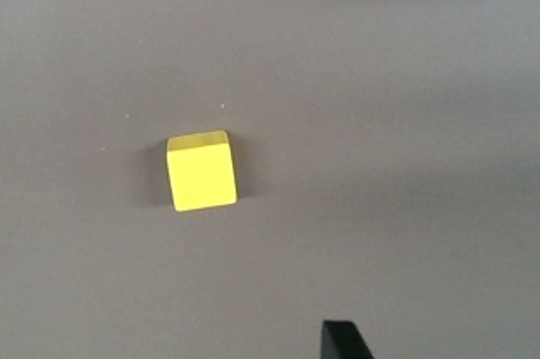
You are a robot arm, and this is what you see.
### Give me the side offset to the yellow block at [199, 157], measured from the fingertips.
Something like 1.1 in to the right.

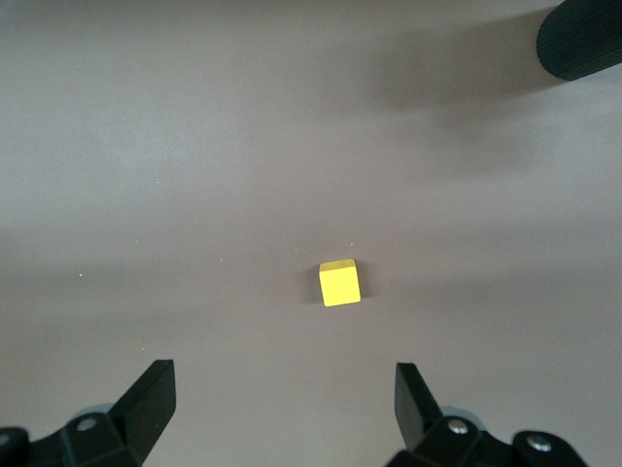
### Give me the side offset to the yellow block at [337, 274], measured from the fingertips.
Something like 1.8 in to the right.

